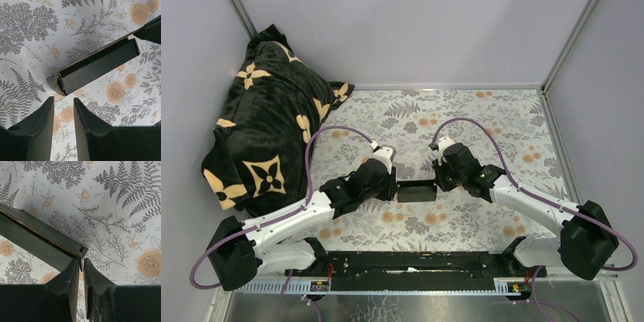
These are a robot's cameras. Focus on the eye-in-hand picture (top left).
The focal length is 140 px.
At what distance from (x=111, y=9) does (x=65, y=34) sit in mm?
108

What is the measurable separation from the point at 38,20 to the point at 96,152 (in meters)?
0.245

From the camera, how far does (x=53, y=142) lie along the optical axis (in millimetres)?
258

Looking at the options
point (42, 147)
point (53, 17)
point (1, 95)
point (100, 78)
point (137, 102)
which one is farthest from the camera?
point (137, 102)

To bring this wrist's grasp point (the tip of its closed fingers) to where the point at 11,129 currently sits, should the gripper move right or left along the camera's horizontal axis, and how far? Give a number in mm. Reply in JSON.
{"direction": "left", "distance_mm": 17}

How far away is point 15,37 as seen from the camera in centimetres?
23.3

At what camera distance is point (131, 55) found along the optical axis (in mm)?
212

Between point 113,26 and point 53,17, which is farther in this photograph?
point 113,26

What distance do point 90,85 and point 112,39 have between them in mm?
102

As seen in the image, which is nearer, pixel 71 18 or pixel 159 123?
pixel 71 18

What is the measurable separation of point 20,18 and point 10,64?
8.0cm

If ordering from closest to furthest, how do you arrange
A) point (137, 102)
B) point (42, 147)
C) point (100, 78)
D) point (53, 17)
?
point (42, 147)
point (53, 17)
point (100, 78)
point (137, 102)

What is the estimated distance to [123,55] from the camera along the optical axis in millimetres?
206

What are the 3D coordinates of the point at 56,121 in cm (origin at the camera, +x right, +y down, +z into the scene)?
(-4.4, 7.6, 25.9)

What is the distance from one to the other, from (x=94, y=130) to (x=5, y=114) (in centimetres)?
21.0

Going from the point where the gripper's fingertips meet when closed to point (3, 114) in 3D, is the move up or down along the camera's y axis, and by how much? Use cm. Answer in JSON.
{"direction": "down", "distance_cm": 3.6}

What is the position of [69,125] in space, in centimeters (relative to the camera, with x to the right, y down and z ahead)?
(-2.1, 8.4, 26.7)

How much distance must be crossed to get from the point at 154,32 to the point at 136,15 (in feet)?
0.525

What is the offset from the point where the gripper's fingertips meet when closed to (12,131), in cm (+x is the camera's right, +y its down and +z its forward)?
(-1.5, 0.3, -8.4)

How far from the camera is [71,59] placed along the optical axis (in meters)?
0.266

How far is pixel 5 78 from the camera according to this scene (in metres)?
0.229

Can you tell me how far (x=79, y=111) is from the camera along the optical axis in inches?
4.06

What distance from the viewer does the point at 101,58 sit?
0.637 feet

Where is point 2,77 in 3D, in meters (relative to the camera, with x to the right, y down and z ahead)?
(-0.129, -0.005, 0.227)

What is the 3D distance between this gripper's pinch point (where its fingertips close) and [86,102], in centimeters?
13.4

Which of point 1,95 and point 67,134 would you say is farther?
point 67,134

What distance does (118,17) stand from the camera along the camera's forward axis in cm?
29.7
